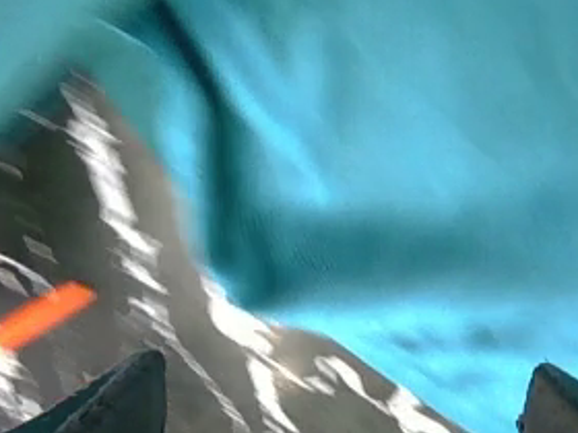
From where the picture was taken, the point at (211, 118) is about 23.0 cm away.
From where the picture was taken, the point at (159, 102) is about 23.6 cm away.
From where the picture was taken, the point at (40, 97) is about 25.8 cm away.
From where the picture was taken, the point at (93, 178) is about 26.1 cm away.
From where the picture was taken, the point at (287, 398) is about 25.8 cm away.
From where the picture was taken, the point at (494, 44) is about 18.5 cm away.
